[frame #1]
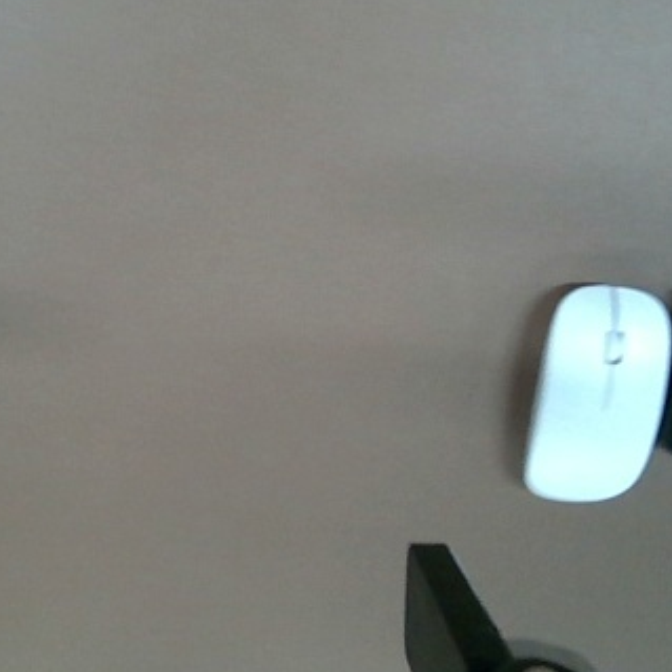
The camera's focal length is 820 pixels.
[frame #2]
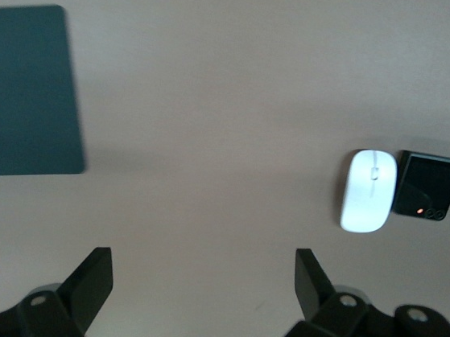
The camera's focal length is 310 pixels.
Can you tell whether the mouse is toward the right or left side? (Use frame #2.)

right

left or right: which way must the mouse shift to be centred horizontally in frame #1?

left

